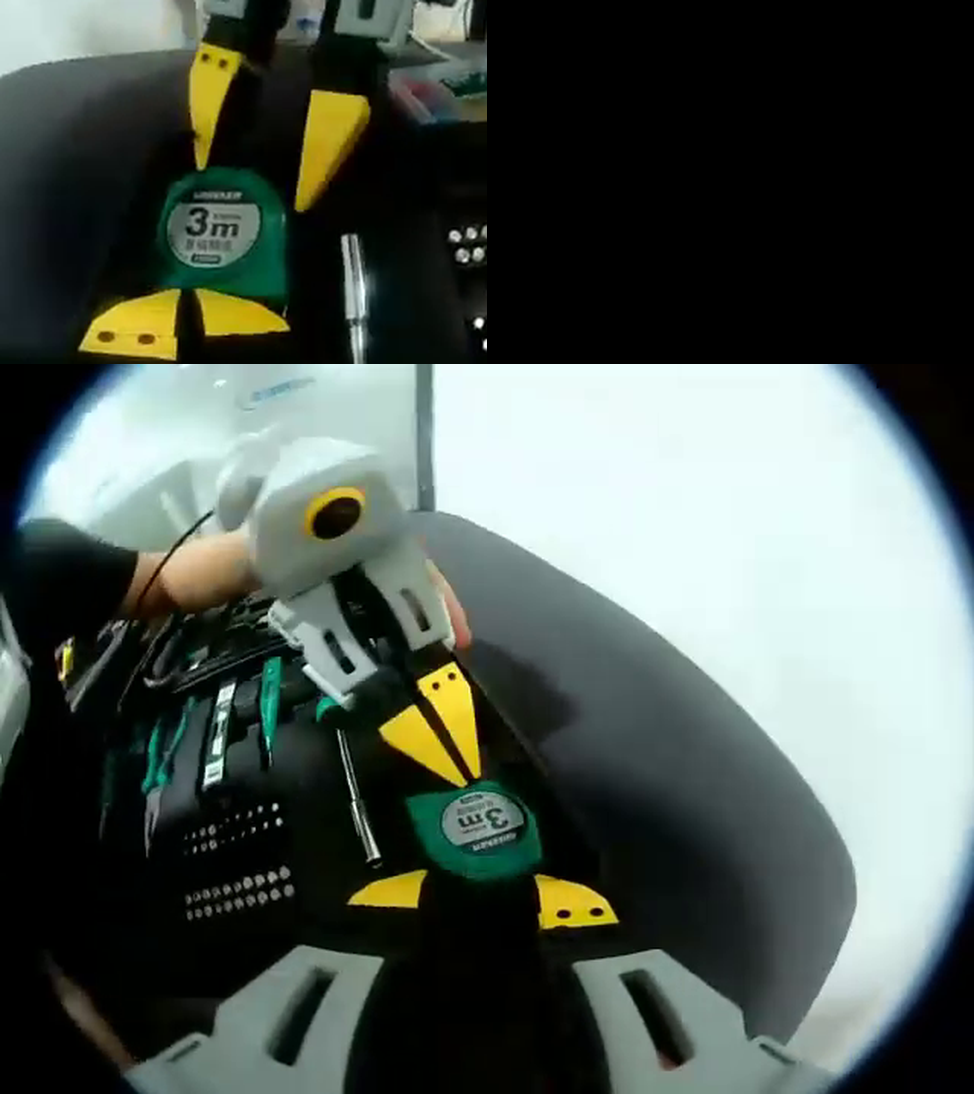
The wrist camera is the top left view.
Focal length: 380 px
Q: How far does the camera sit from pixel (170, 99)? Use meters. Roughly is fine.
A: about 0.25 m
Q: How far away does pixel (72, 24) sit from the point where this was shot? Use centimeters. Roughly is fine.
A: about 51 cm
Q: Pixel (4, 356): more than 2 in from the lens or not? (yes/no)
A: yes
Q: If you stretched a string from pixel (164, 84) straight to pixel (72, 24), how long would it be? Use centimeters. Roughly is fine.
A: about 36 cm
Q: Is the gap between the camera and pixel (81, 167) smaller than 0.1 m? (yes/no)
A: no
